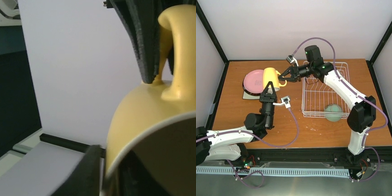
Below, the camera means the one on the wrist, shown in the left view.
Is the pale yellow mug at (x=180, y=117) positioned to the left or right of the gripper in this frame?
right
